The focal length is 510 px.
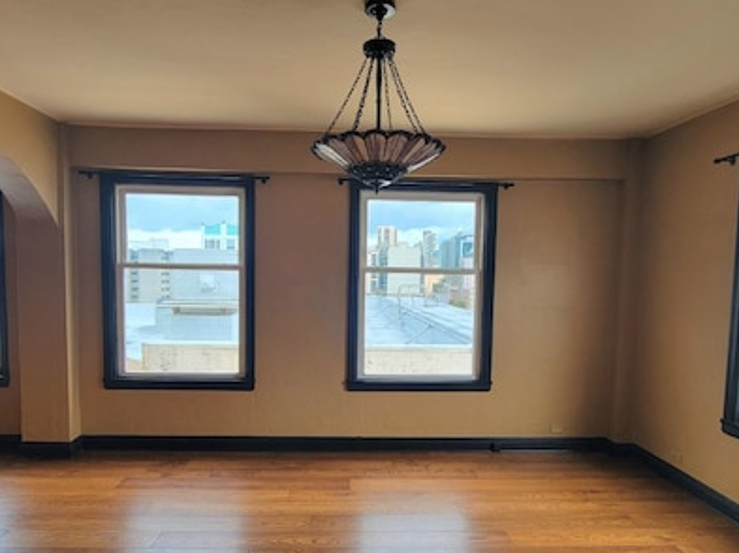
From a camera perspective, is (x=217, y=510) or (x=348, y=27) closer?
(x=348, y=27)

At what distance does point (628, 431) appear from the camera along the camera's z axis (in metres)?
4.27

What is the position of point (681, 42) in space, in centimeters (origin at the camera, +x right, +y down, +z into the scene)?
(143, -106, 250)

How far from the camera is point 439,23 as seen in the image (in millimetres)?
2300

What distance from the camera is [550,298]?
432cm

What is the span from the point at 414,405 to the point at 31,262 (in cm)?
322

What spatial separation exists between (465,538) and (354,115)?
2.77 meters

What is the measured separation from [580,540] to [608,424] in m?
1.74

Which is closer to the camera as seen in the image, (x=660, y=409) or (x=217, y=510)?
(x=217, y=510)

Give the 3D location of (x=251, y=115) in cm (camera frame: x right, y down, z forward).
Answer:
(-84, -111, 366)

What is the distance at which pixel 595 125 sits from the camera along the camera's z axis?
3.90 metres

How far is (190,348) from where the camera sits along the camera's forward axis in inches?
164

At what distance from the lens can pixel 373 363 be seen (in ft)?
14.1

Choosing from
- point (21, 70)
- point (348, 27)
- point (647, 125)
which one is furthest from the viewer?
point (647, 125)

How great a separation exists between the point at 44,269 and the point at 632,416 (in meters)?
4.84

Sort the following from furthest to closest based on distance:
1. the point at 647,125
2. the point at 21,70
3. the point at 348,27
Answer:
the point at 647,125, the point at 21,70, the point at 348,27

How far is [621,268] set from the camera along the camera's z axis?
4.33 metres

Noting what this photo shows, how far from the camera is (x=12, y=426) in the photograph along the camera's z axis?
402 cm

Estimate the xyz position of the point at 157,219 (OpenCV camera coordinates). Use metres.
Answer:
(-1.73, -0.45, 4.16)

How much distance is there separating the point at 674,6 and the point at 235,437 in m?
3.87

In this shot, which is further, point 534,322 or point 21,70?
point 534,322

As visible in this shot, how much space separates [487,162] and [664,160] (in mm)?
1280

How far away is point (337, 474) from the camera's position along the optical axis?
145 inches
